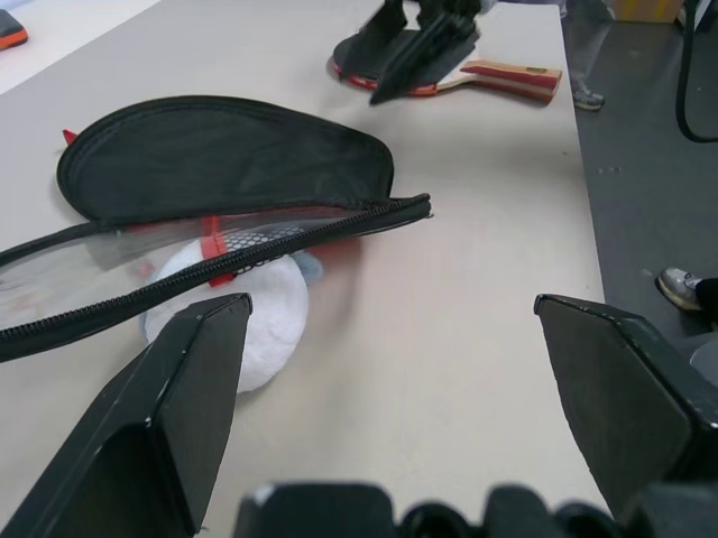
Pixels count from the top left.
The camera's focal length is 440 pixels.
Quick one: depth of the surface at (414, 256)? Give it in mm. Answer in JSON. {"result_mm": 289}
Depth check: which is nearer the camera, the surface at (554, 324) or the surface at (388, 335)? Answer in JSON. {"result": "surface at (554, 324)"}
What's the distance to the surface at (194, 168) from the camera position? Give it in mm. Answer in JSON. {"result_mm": 352}
